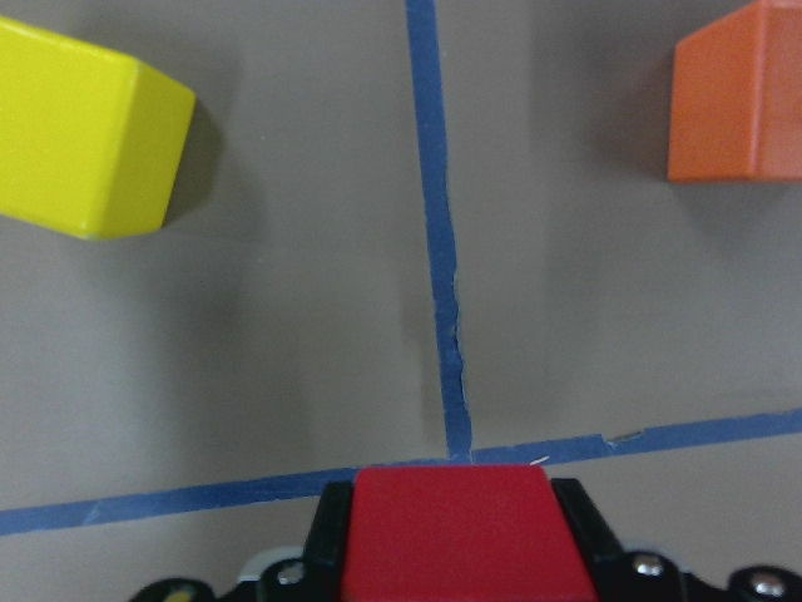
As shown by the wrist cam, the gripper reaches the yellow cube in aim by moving up.
